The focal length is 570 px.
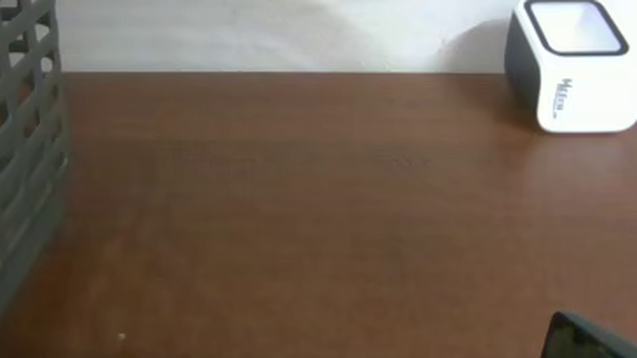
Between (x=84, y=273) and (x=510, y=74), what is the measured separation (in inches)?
17.02

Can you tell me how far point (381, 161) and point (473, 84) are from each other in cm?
18.8

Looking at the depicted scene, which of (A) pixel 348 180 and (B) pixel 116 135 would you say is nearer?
(A) pixel 348 180

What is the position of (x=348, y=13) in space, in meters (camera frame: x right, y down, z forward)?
(0.031, -0.177, 0.599)

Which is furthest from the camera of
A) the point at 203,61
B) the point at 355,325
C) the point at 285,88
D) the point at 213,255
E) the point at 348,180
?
the point at 203,61

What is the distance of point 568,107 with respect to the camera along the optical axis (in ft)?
1.634

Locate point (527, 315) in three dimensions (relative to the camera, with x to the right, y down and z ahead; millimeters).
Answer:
(117, 76, 335)

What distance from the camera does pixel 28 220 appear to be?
32.0 cm

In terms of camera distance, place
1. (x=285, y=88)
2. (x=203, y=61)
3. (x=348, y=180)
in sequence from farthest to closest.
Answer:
(x=203, y=61) → (x=285, y=88) → (x=348, y=180)

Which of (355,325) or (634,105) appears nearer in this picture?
(355,325)

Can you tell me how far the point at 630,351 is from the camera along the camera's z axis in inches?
3.25

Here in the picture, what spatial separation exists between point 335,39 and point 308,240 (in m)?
0.303

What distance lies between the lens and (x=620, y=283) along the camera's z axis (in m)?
0.358

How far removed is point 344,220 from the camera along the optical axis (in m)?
0.402

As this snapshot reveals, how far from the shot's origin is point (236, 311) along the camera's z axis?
0.329m

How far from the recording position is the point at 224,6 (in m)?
0.593

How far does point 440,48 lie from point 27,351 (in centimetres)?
49.3

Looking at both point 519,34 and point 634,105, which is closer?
point 634,105

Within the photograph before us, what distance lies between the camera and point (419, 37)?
614 millimetres

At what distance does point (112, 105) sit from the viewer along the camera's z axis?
547 mm

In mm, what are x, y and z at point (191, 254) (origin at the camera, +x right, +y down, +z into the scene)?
(-84, 49, 367)

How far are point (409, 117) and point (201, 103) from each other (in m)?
0.201

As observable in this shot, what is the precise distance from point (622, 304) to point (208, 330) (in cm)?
23.7
